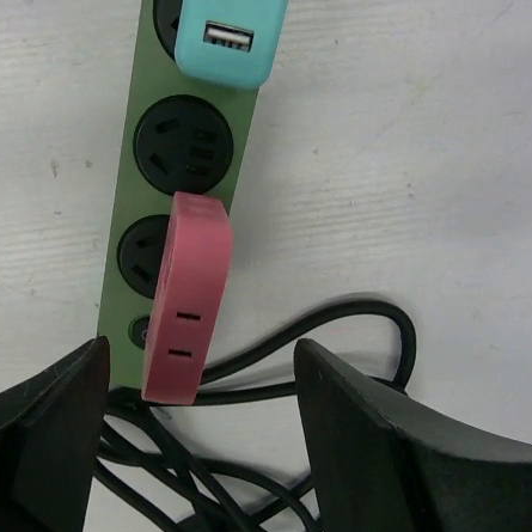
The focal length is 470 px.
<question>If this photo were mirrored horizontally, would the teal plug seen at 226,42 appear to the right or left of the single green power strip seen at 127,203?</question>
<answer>left</answer>
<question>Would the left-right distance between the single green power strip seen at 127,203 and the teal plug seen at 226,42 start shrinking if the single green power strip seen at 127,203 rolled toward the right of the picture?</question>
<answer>yes</answer>
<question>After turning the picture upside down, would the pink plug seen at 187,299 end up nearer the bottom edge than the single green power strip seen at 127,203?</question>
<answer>no</answer>
